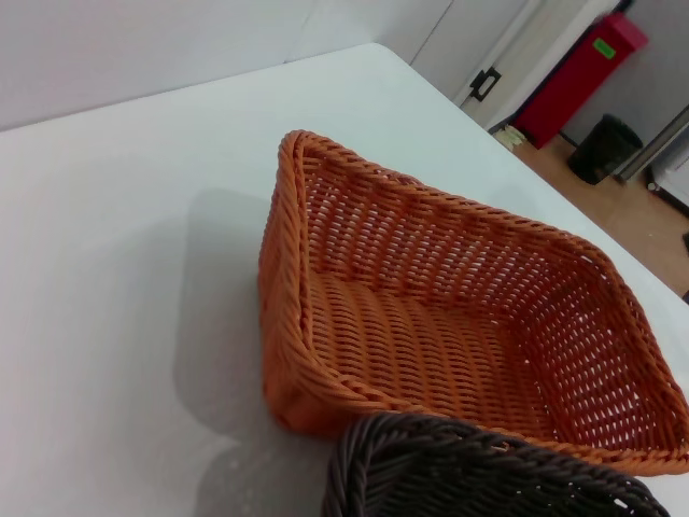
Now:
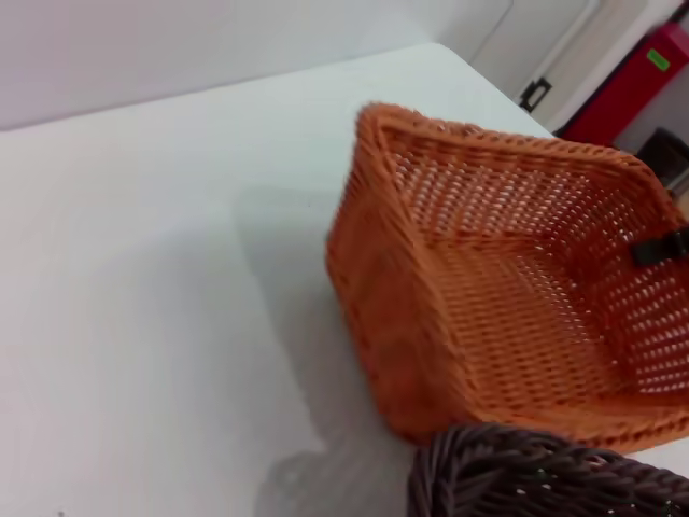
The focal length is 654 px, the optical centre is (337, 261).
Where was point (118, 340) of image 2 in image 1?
[61, 346]
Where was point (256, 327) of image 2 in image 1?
[198, 328]
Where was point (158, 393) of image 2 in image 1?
[101, 395]
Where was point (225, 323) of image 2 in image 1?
[167, 325]
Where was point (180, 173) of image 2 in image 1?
[122, 180]
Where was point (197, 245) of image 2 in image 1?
[139, 249]
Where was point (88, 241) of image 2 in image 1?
[30, 250]
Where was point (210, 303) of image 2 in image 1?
[152, 306]
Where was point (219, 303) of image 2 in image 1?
[161, 305]
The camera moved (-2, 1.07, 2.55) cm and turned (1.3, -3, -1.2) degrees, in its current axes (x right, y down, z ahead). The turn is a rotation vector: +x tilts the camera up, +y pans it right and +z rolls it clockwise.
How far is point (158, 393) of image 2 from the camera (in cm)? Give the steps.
Match in image 1: (101, 395)
Lens distortion: small
Corrected for the turn = (101, 395) rotated by (-1.3, 3, 1.2) degrees = (135, 403)
Parallax in x = 135 - 158 = -23 px
Pixels from centre = 135 - 337 = -202 px
Depth = (focal length · move right - pixels from centre · move ahead) / parallax = (654 · (-2) - (-202) · 2.55) / (-23) = (-1308 - (-515.1)) / (-23) = -792.9 / (-23) = 34.5 cm
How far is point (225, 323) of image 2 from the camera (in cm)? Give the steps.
Match in image 1: (167, 325)
Lens distortion: small
Corrected for the turn = (167, 325) rotated by (-1.3, 3, 1.2) degrees = (201, 336)
Parallax in x = 201 - 225 = -24 px
Pixels from centre = 201 - 337 = -136 px
Depth = (focal length · move right - pixels from centre · move ahead) / parallax = (654 · (-2) - (-136) · 2.55) / (-24) = (-1308 - (-346.8)) / (-24) = -961.2 / (-24) = 40.1 cm
